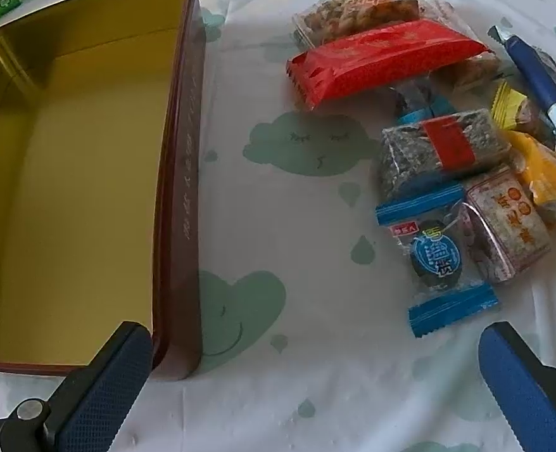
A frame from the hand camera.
### Depth to point (x=82, y=359), please. In m, please. Just the number.
0.168

### Which of the two, point (x=18, y=384) or point (x=458, y=89), is further from the camera?
point (x=458, y=89)

### Depth comparison between point (x=434, y=341) and point (x=258, y=30): which is farther?
point (x=258, y=30)

### How far is point (x=84, y=279) from where the picture was taken, in m? Just the number.
0.185

### Need depth of point (x=532, y=245) from the camera. In m, please. Just the number.
0.149

